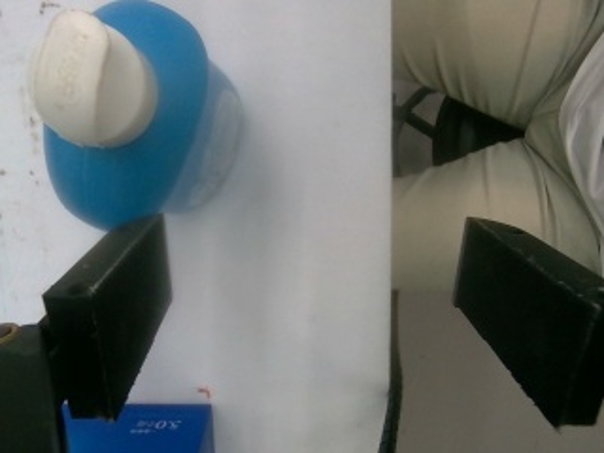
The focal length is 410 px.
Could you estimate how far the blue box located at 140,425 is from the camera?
11.4 in.
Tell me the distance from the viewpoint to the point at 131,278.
3.2 in.
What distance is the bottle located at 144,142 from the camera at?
5.1 in.
